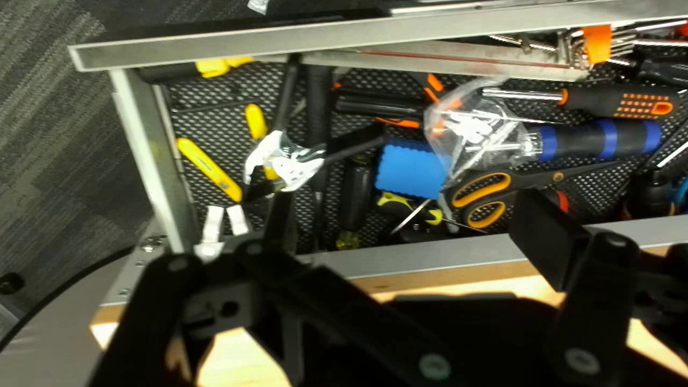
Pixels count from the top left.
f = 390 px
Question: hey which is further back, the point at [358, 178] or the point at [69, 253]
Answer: the point at [69, 253]

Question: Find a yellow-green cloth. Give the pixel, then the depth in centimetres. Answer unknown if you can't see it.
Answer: unknown

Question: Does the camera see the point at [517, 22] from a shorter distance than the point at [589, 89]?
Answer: yes

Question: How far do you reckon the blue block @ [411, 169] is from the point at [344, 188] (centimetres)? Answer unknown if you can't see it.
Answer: 7.0 centimetres

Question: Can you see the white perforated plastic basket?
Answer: no

